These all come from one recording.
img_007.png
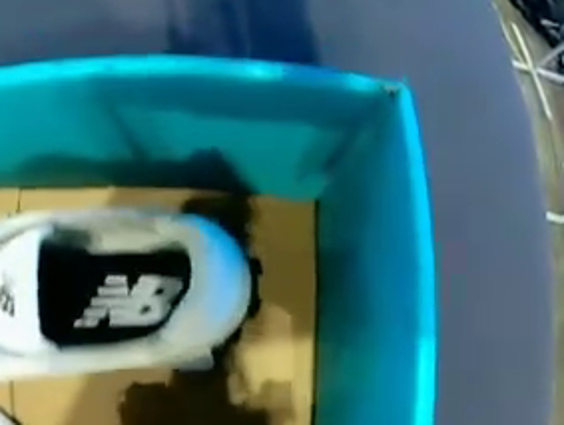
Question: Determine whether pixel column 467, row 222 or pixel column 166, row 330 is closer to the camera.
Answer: pixel column 166, row 330

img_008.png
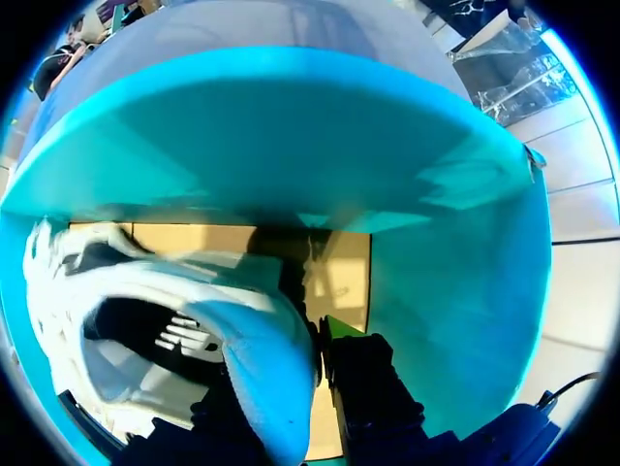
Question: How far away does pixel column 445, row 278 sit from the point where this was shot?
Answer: 76 mm

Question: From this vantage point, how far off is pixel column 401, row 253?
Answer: 116 mm

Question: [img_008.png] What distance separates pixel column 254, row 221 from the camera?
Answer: 136 mm

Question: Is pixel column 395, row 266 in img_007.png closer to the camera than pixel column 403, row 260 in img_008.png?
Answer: no

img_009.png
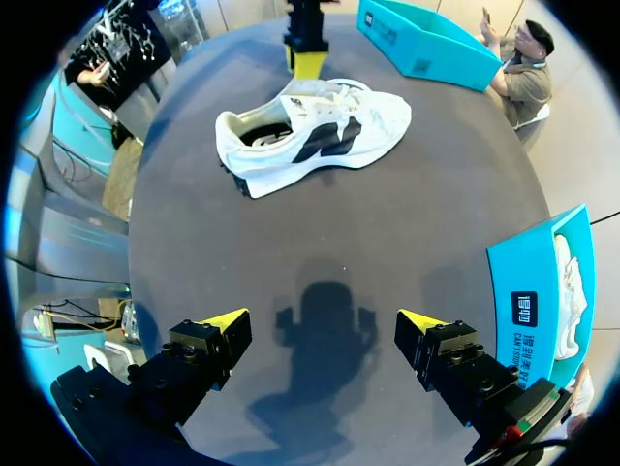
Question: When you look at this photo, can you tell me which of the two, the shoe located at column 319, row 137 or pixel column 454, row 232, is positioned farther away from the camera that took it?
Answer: pixel column 454, row 232

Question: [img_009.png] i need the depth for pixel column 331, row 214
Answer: 273 mm

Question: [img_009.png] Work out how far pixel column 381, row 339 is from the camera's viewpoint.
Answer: 242 mm

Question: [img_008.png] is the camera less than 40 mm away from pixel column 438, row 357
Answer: no

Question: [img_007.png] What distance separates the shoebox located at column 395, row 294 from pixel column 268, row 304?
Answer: 122 mm

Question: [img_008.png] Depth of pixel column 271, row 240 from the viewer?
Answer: 152 mm

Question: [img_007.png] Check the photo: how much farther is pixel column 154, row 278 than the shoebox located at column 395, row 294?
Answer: 55 mm

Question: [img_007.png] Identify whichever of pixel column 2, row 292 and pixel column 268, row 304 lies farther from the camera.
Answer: pixel column 268, row 304

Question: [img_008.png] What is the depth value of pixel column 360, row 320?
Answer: 157 mm

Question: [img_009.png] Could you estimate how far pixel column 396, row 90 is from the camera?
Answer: 323 mm

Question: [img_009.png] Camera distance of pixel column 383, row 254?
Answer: 263 mm

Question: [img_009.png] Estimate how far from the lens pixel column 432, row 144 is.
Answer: 297 mm

